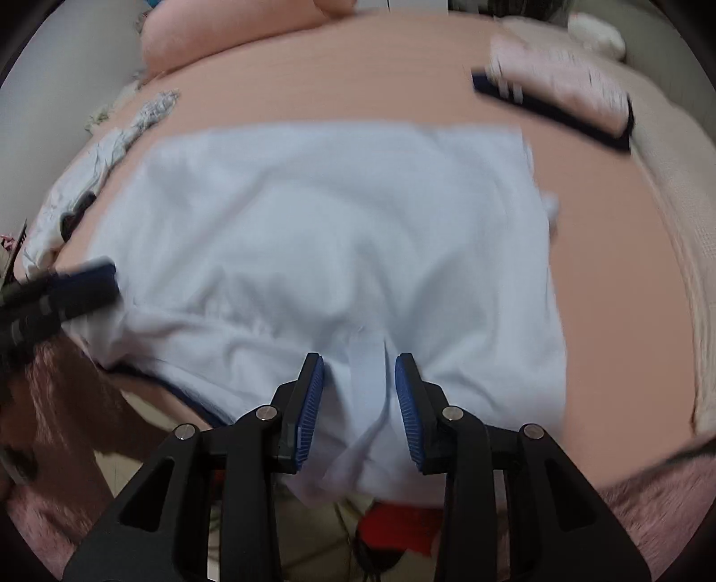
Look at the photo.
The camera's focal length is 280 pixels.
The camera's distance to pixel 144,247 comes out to 16 centimeters.
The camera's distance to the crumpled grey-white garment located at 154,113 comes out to 35 centimeters.
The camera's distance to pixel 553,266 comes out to 14 centimeters.
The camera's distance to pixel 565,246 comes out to 14 centimeters.
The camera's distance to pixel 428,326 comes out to 11 centimeters.
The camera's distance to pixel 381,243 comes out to 13 centimeters.
